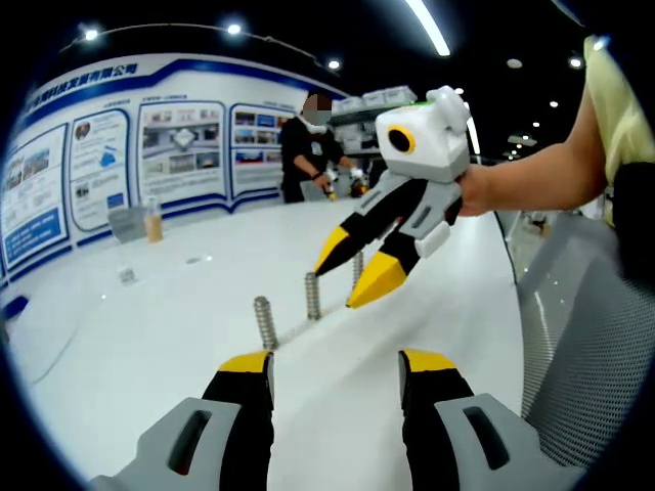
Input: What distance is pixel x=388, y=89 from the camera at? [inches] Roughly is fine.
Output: ~78 inches.
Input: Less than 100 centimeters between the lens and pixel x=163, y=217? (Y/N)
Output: N.
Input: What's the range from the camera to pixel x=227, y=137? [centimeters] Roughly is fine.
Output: ~192 centimeters.
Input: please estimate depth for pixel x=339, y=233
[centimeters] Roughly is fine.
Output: ~20 centimeters.
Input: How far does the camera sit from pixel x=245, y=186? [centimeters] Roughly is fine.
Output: ~226 centimeters.
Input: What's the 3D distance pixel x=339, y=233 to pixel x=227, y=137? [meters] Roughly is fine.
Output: ~2.39 meters.
